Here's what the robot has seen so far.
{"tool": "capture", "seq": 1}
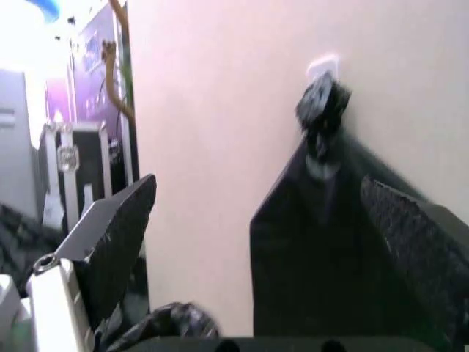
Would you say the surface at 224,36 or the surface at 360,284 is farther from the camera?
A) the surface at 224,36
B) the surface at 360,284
A)

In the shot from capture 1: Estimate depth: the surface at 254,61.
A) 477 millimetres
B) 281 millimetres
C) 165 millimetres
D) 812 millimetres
A)

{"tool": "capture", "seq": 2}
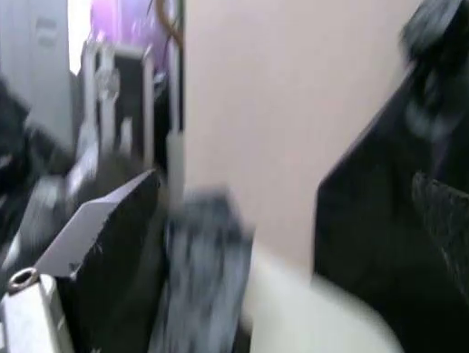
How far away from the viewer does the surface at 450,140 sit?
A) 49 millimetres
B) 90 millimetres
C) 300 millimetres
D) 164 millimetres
C)

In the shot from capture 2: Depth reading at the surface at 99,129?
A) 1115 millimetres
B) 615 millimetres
A)

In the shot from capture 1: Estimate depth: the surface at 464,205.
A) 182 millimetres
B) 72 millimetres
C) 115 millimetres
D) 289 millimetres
D)

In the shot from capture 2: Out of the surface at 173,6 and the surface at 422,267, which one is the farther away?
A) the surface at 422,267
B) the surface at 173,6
B)

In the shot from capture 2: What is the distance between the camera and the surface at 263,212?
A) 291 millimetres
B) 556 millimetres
B)

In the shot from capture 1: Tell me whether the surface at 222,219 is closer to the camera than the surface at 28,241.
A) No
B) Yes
B)

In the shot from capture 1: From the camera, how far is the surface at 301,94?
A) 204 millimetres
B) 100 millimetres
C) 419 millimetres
C)

